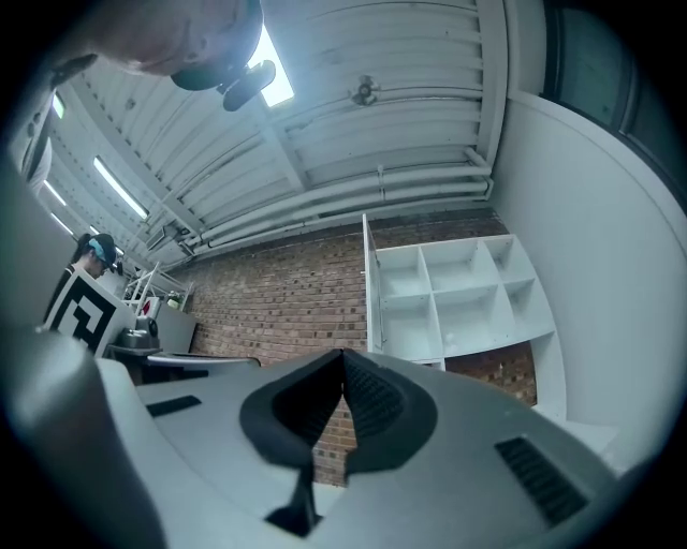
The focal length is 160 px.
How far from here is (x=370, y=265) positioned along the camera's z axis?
25.50 inches

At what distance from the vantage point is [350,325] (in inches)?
43.22

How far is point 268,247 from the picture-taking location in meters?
1.815

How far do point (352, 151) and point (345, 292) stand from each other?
1.301 metres

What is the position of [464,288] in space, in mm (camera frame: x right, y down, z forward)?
(627, 87, 721)

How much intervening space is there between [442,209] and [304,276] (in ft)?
4.963

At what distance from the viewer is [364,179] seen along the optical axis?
47.35 inches

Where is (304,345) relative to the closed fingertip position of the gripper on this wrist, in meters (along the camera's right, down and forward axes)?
(-0.273, 0.482, 0.990)

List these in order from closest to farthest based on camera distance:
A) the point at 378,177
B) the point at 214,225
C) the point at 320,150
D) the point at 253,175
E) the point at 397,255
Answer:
1. the point at 397,255
2. the point at 378,177
3. the point at 320,150
4. the point at 253,175
5. the point at 214,225

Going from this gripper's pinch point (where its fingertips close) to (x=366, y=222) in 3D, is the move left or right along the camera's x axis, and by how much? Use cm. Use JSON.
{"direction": "right", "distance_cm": 12.0}

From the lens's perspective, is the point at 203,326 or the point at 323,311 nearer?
the point at 323,311

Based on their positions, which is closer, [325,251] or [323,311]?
[323,311]

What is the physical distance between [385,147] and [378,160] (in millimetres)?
145

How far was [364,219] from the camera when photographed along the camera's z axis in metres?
0.747

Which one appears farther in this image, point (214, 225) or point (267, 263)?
point (214, 225)

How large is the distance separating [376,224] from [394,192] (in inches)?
14.42

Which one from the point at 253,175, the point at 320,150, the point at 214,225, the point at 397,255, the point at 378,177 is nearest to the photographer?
the point at 397,255

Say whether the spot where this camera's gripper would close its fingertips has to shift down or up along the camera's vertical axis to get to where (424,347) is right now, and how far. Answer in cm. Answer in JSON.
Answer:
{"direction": "down", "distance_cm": 38.6}

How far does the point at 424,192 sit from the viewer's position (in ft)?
4.005

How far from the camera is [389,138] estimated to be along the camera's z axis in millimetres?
1194

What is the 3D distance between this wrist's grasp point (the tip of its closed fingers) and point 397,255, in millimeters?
992

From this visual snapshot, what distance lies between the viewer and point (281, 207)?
4.627 ft

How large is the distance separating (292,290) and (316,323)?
398 mm

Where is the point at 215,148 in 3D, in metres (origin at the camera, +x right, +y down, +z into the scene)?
(-1.320, -1.281, 1.161)

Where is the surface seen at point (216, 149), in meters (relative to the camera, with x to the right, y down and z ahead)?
(-1.314, -1.275, 1.175)

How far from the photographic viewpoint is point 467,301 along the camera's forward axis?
2.753 feet

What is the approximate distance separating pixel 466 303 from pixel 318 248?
1.319 m
